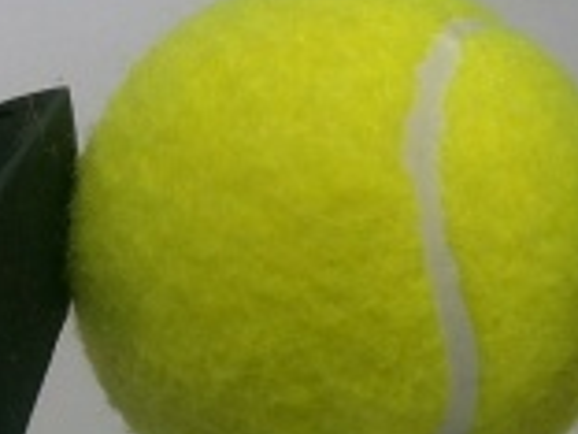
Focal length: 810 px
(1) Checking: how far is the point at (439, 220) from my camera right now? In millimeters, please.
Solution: Approximately 82 mm.
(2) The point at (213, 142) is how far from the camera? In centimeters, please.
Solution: Looks like 8.6 cm.
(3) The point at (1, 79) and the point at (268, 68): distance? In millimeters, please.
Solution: About 254 mm, straight-line.
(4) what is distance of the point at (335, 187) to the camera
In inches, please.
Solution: Roughly 3.2 in from the viewpoint.
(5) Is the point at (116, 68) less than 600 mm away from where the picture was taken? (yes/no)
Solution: yes
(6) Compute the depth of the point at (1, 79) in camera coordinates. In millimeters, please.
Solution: 313 mm.
